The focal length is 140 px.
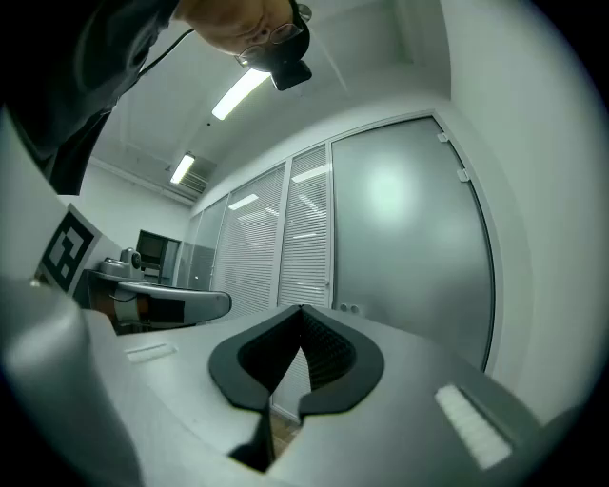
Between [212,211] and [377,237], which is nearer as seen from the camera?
[377,237]

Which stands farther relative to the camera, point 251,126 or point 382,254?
point 251,126

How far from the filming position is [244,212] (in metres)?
1.57

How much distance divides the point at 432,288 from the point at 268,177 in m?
1.70

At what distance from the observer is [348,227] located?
89.2cm

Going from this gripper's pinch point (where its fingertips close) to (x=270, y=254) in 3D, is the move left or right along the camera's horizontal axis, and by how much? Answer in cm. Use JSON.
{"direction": "left", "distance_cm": 28.3}

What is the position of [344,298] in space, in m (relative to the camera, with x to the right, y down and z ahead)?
(0.226, 0.340, 0.782)

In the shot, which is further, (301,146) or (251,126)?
(251,126)

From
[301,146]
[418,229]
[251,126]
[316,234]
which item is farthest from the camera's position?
[251,126]

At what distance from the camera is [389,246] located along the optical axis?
2.396 feet

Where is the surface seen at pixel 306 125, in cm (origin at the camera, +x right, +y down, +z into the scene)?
(1.2, -138.5, 146.4)

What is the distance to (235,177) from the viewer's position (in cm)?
200.9

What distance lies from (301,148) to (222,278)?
165.8cm

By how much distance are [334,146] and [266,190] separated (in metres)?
0.80

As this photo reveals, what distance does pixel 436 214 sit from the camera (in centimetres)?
62.5

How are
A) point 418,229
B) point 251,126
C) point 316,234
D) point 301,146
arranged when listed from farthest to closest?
point 251,126, point 301,146, point 316,234, point 418,229

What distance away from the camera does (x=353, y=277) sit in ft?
2.60

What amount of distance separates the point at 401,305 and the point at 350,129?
1421mm

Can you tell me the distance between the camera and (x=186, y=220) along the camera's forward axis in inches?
123.55

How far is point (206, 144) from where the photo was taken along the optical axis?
85.33 inches

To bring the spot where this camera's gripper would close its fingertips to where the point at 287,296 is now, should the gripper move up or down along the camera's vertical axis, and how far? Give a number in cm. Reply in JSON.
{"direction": "down", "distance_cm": 34.6}

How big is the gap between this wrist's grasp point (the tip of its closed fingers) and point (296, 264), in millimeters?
905

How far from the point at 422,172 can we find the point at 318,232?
2.625 feet

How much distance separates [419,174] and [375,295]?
0.79 metres

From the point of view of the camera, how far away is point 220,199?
82.36 inches

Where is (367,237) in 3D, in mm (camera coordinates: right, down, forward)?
(366, -14, 810)

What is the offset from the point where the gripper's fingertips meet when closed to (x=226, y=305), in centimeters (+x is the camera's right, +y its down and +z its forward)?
(-7.1, 1.3, 1.8)
